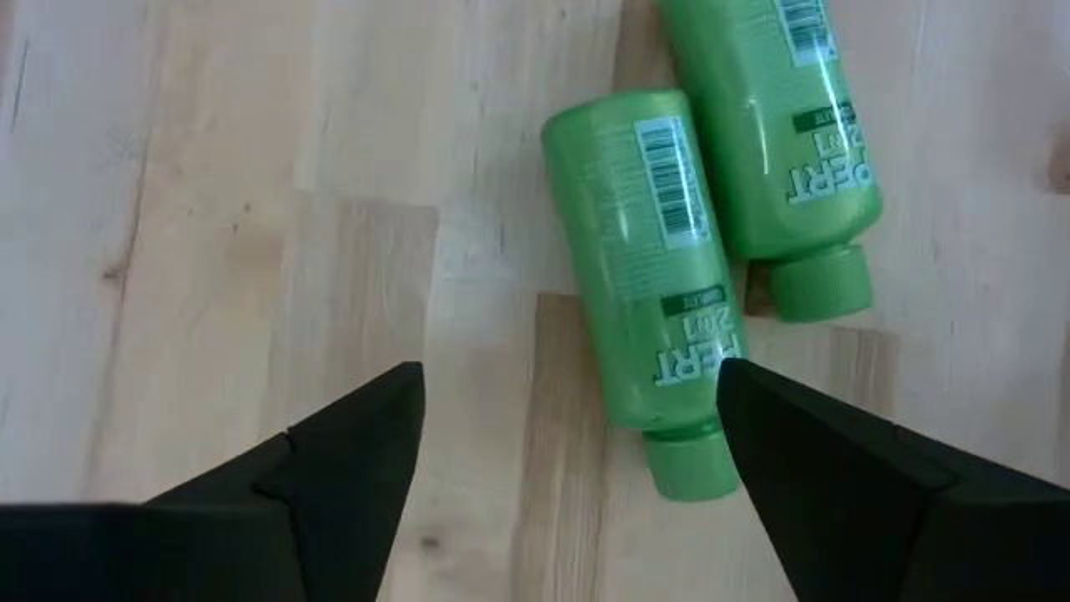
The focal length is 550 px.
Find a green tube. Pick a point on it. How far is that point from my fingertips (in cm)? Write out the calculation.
Where the fingertips would meet: pixel (585, 391), depth ~ 10.9 cm
Green tube: pixel (619, 142), depth ~ 13.1 cm
Ahead = object depth - fingertip depth = 13.1 - 10.9 = 2.2 cm
Right of the fingertips ~ 1.0 cm
Down from the fingertips ~ -5.6 cm
Total distance = sqrt(ahead**2 + right**2 + down**2) = sqrt(2.2**2 + 1.0**2 + (-5.6)**2) = 6.1 cm
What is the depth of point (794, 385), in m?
0.092
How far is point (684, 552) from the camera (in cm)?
15.4
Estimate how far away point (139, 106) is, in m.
0.159
